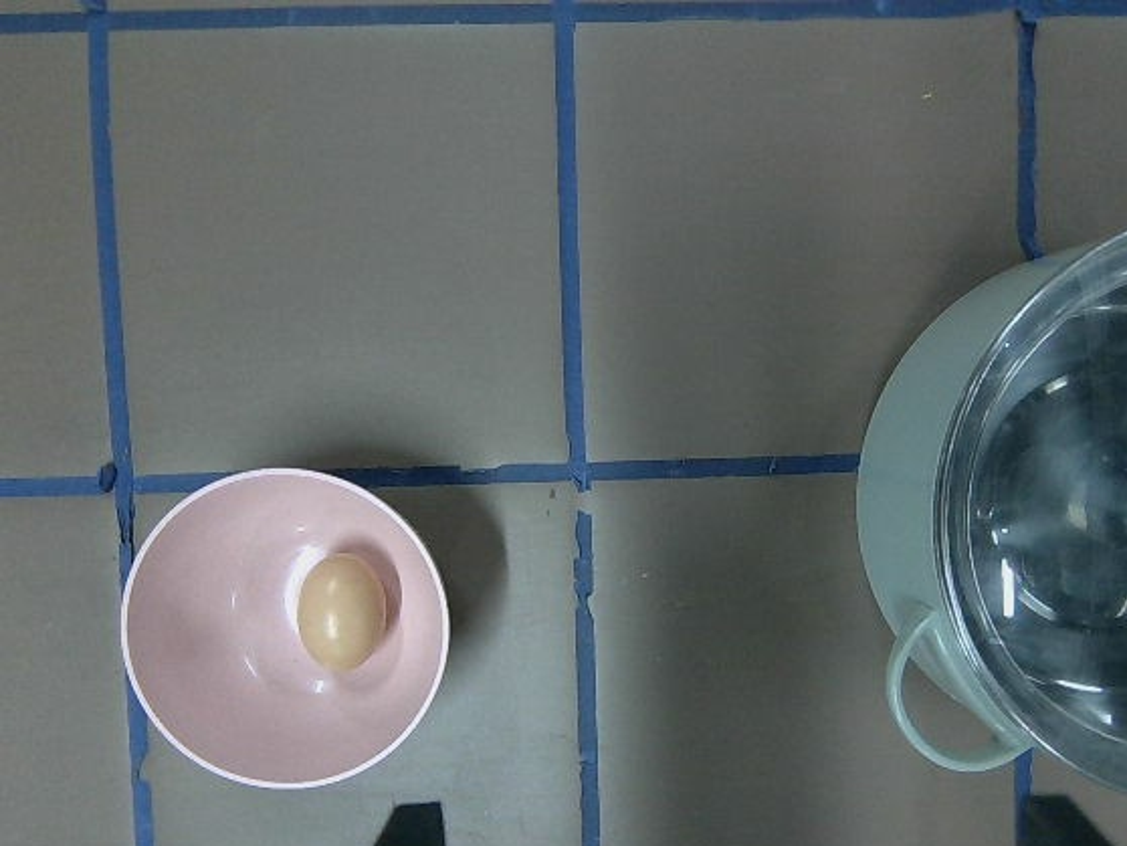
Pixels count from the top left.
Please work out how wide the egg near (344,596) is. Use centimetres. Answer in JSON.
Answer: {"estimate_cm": 4.2}
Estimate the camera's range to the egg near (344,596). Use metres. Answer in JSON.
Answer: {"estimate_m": 0.463}
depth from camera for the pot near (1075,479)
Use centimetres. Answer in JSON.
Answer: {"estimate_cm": 46.7}
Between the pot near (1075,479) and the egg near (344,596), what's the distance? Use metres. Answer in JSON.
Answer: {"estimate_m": 0.369}
